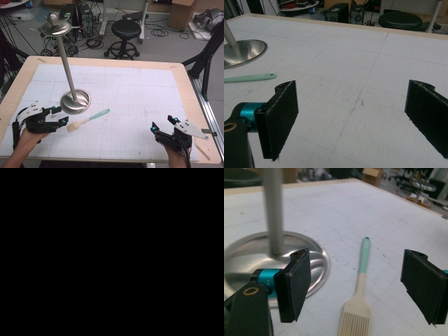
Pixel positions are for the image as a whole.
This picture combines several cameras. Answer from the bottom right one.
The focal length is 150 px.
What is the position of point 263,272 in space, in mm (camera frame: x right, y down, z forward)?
(-37, 11, 80)

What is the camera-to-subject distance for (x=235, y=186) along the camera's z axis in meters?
0.962

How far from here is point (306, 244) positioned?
0.818 ft

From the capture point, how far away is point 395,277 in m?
0.234

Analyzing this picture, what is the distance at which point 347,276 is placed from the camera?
0.219 metres

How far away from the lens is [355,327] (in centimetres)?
16.3

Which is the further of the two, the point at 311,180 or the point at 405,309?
the point at 311,180

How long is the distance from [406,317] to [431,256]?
174 mm

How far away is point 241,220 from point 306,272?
0.831 ft

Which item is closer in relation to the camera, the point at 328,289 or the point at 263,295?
the point at 263,295

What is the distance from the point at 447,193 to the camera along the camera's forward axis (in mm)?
3189

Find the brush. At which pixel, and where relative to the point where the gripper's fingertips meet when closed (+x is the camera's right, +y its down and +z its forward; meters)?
[357,300], offset (0.014, 0.053, 0.078)

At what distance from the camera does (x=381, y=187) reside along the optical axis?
3.215 meters

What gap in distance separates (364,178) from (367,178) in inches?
2.26

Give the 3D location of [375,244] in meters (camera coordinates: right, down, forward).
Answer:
(0.079, -0.016, 0.299)

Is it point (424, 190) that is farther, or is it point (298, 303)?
point (424, 190)

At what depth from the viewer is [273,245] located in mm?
196

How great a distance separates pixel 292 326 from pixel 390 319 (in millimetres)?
111
